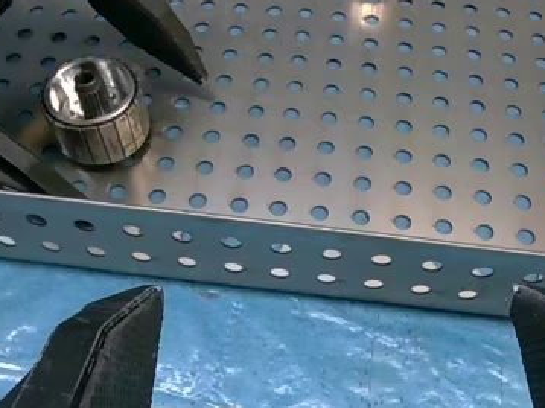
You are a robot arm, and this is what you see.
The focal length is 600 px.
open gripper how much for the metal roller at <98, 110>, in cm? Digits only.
3.4
